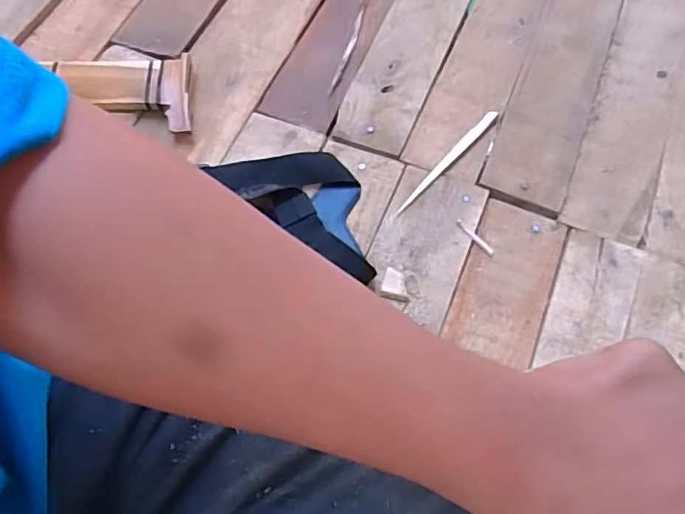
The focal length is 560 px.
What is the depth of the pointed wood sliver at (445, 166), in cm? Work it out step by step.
Endpoints: (498, 111), (396, 213)
True span ≈ 15.4 cm
Span in the image = √((498 - 396)² + (213 - 111)²) = 144 px
Distance = focal length × true span / span in the image = 560 × 15.4 / 144 = 59.9 cm
